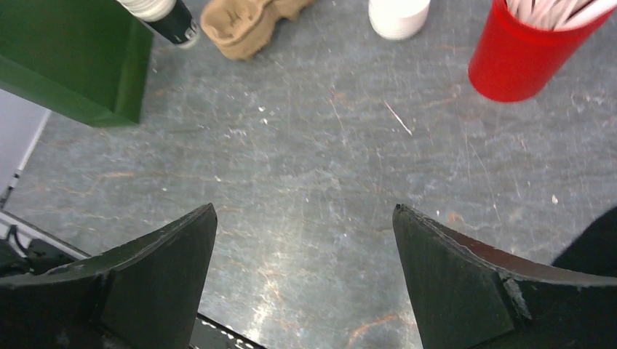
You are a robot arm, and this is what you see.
Operator: At what distance from the camera does the surface at (x=526, y=165) appear in centimeters?
Robot: About 42.2 centimetres.
Operator: Determine the distance from the surface at (x=295, y=59) to the surface at (x=105, y=135). Give it in centimeters.
Robot: About 41.6 centimetres.
Operator: camera to the surface at (x=468, y=235) distance pls
Give it in centimeters.
Robot: About 42.1 centimetres.
Operator: What's the distance from my viewpoint to the surface at (x=295, y=59) in centimeters?
Robot: About 55.7 centimetres.
Operator: Estimate the distance between the camera and the surface at (x=279, y=128). Give it in centimeters.
Robot: About 53.3 centimetres.
